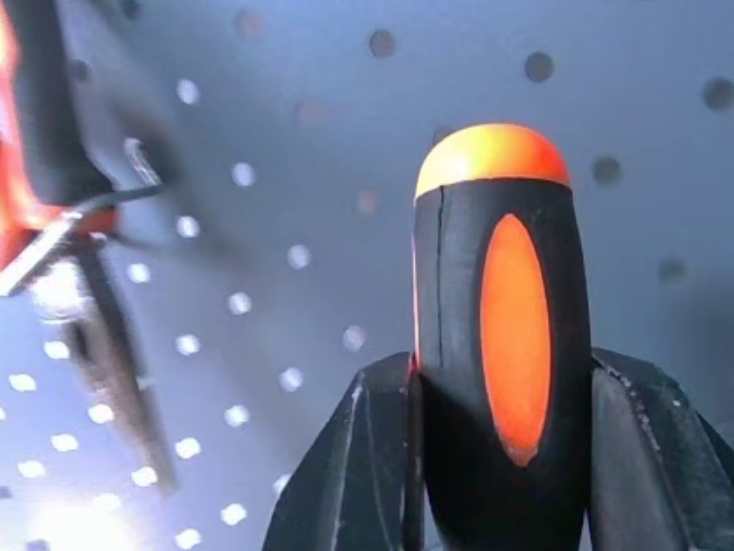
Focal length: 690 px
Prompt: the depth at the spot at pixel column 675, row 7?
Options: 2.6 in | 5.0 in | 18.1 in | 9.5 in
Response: 5.0 in

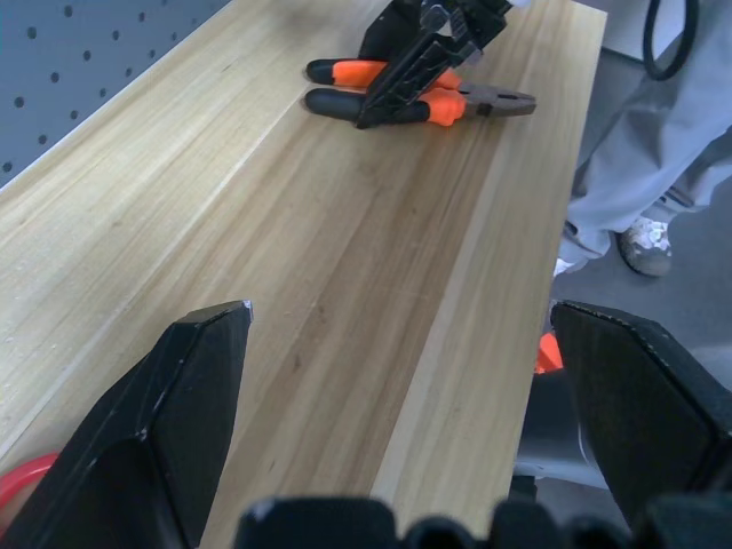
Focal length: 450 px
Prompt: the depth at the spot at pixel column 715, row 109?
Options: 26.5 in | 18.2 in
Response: 26.5 in

